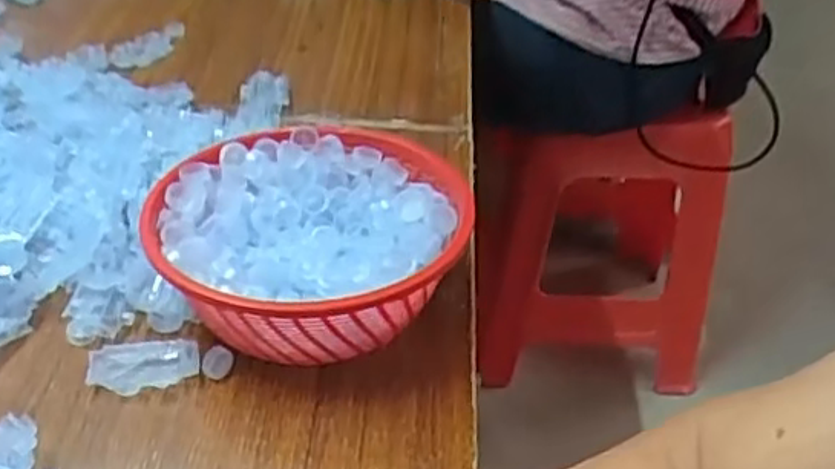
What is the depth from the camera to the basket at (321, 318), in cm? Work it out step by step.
Opposite edges: (138, 232), (472, 232)
True size parallel to the image plane: about 21.7 cm
Apparent size = 472 - 138 = 334 px
Focal length: about 880 px
Depth = focal length * true size / apparent size = 880 * 21.7 / 334 = 57.2 cm
